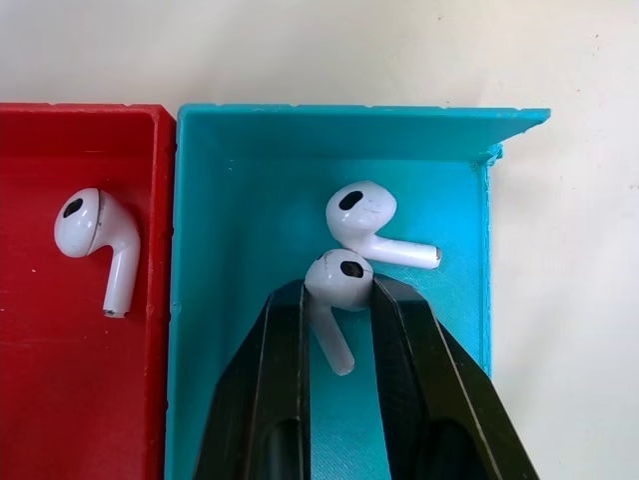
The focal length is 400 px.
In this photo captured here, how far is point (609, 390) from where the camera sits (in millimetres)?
112

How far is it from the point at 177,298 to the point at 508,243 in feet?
0.295

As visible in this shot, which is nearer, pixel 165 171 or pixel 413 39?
pixel 165 171

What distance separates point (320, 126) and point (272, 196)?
32mm

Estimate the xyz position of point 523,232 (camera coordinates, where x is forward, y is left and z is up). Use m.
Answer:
(0.112, -0.059, 0.003)

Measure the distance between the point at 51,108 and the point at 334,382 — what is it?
0.302ft

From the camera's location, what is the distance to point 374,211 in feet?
0.321

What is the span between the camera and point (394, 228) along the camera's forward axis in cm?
11.0

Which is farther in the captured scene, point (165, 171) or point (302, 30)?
point (302, 30)

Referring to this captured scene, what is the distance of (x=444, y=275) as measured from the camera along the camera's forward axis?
110 mm

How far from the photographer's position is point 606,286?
0.112 metres

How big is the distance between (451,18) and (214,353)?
0.388ft

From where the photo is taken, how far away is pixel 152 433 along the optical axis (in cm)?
8.6

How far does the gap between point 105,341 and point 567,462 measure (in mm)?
137

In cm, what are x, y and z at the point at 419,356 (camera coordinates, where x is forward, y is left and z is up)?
(6.6, -1.7, -1.9)

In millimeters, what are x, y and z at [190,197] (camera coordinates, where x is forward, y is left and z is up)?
(89, 28, 10)

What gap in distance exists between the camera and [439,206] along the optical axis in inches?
4.36

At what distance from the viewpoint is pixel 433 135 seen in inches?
3.61

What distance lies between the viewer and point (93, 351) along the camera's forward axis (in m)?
0.114

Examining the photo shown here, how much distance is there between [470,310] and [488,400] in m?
0.052
